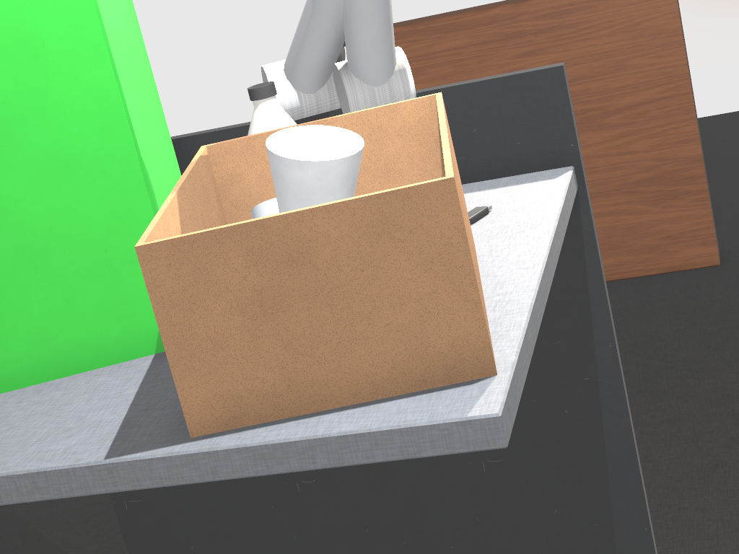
Could you estimate how far the plug @ x=478, y=213 is from the camera, in feet?
5.2

Estimate the distance between the camera and the point at x=140, y=499. Measure in feet.
6.6

Of the two, the point at x=683, y=198 and the cup @ x=310, y=174, which one is farther back?
point at x=683, y=198

Find the depth of the point at x=426, y=164. Measure in feet.
4.8

how far is the plug @ x=478, y=213 from the cup @ x=310, y=174 in real life
Measure in feet.
1.2

How far away does the point at x=466, y=122 sit from the point where this was shot, in feet?
5.6

How much distance separates the camera from the point at x=63, y=526, in feet?
10.6

